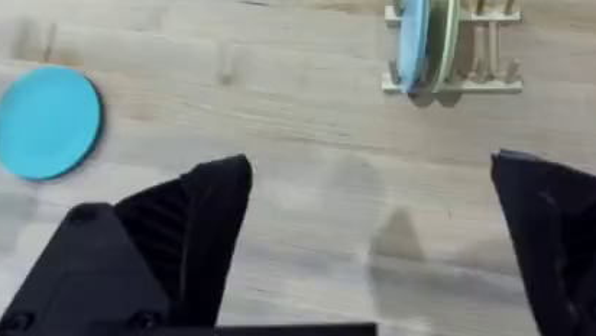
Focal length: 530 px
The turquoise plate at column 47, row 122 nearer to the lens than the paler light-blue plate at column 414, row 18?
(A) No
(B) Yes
(A)
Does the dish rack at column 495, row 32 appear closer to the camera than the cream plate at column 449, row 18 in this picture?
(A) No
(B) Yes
(A)
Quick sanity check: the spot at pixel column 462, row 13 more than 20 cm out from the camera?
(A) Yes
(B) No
(A)
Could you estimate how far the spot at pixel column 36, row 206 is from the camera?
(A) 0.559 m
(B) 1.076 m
(A)
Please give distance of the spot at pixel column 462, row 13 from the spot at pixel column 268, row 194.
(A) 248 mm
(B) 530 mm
(A)
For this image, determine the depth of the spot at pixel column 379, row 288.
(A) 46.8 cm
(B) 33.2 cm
(A)
